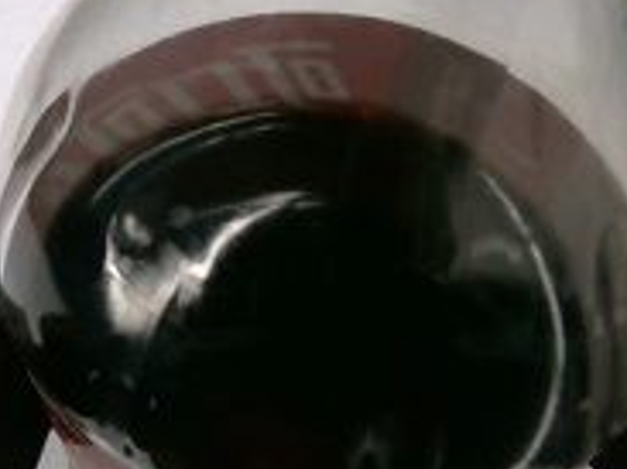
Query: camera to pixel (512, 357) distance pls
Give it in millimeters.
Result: The depth of pixel (512, 357) is 70 mm.
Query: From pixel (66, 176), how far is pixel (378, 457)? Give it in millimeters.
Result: Between pixel (66, 176) and pixel (378, 457), the distance is 41 mm.
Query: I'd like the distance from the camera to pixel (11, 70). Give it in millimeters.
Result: Relative to the camera, pixel (11, 70) sits at a depth of 246 mm.
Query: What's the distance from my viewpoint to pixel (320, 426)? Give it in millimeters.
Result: The distance from the camera to pixel (320, 426) is 66 mm.
